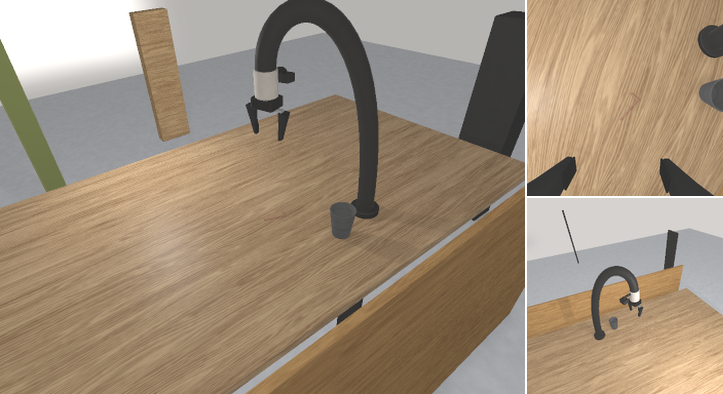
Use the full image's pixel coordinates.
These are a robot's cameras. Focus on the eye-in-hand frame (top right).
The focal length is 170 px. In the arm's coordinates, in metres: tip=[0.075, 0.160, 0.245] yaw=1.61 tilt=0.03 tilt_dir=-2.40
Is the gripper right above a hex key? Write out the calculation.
Hex key: pixel (631, 106)
Spot straight below the gripper: (626, 111)
Offset right in the picture ≈ 0.012 m
Offset up in the picture ≈ 0.013 m
Picture right, in the arm's axes = (cos(yaw), sin(yaw)) = (cos(1.61), sin(1.61)) = (-0.039, 0.999)
Picture up, in the arm's axes = (-sin(yaw), cos(yaw)) = (-0.999, -0.039)
Move = offset right × picture right + offset up × picture up = 0.012 × (-0.039, 0.999) + 0.013 × (-0.999, -0.039) = (-0.013, 0.011) m
Goal = tip + move = (0.075, 0.160) + (-0.013, 0.011) = (0.062, 0.171) m
Length of the move = √((-0.013)² + 0.011²) = 0.017 m
Lined up (within 0.02 m)? 0.017 < 0.02, so yes
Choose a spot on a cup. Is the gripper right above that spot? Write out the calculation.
Cup: pixel (719, 94)
Spot straight below the gripper: (626, 111)
Offset right in the picture ≈ 0.242 m
Offset up in the picture ≈ 0.050 m
Picture right, in the arm's axes = (cos(yaw), sin(yaw)) = (cos(1.61), sin(1.61)) = (-0.039, 0.999)
Picture up, in the arm's axes = (-sin(yaw), cos(yaw)) = (-0.999, -0.039)
Move = offset right × picture right + offset up × picture up = 0.242 × (-0.039, 0.999) + 0.050 × (-0.999, -0.039) = (-0.059, 0.240) m
Goal = tip + move = (0.075, 0.160) + (-0.059, 0.240) = (0.016, 0.400) m
Length of the move = √((-0.059)² + 0.240²) = 0.247 m
Lined up (within 0.02 m)? 0.247 ≥ 0.02, so no
